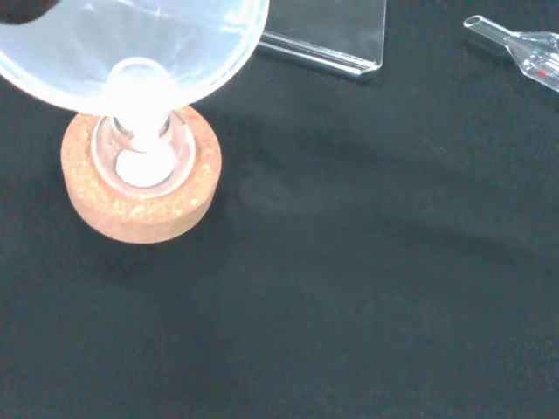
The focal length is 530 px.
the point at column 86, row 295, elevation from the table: 0.0 cm
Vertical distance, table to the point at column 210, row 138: 2.9 cm
